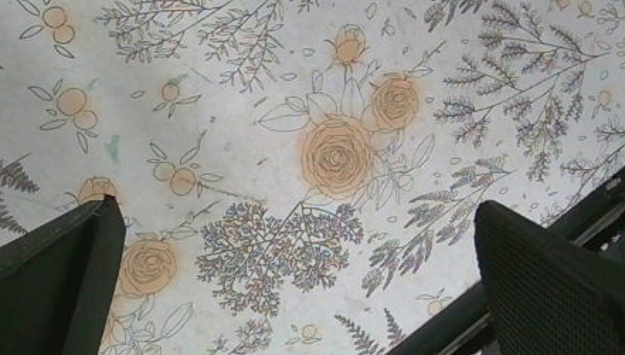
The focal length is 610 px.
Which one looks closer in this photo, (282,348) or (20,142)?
(20,142)

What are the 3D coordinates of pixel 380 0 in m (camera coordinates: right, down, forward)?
(0.034, -0.090, 0.304)

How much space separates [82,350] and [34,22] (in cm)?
17.8

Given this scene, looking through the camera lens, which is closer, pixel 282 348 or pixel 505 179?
pixel 282 348

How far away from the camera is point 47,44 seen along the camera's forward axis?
0.256 metres

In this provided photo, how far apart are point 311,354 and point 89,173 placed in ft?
0.472

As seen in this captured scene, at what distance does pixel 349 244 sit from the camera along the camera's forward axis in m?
0.319

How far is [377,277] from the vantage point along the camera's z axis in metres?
0.328

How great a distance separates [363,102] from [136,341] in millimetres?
159

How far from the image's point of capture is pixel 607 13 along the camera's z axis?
353 millimetres

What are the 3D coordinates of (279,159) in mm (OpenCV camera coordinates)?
(-16, -9, 300)

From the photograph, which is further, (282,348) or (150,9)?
(282,348)

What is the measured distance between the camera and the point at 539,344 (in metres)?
0.111

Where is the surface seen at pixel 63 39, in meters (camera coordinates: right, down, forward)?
(-0.108, -0.060, 0.258)

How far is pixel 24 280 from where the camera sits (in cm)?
9.9

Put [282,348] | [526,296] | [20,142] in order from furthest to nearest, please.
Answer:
[282,348] → [20,142] → [526,296]

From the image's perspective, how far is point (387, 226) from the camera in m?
0.325

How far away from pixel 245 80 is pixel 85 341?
18.0 centimetres

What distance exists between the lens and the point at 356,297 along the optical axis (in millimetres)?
325

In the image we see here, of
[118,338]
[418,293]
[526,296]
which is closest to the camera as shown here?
[526,296]

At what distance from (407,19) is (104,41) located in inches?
5.92

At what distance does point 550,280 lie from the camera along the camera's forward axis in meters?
0.105

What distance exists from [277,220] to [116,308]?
0.085 meters
